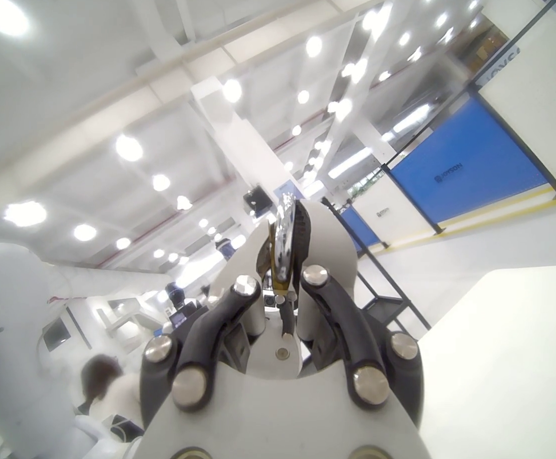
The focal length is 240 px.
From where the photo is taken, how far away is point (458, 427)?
305mm

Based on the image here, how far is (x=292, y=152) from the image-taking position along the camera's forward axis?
5586 mm

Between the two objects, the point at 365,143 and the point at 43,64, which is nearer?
the point at 43,64

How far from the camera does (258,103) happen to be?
3.908 metres

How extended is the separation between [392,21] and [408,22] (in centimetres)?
56.0

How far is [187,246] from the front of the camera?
664.7cm

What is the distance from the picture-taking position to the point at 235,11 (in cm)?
270.0

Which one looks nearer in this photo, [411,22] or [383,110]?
[411,22]

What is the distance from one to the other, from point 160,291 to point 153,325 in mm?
852

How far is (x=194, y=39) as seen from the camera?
2717mm

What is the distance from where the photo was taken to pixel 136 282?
19.992 feet

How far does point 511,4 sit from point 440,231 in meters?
3.798

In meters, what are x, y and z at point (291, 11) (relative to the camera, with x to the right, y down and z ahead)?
(0.164, -2.787, 2.888)

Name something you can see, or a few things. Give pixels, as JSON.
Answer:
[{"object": "lock", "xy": [283, 250]}]

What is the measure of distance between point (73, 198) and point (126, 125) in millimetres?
1681

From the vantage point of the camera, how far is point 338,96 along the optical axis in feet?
16.220

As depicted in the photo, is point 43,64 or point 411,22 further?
point 411,22

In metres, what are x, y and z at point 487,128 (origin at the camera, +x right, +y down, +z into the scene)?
(1.765, -0.852, 1.846)
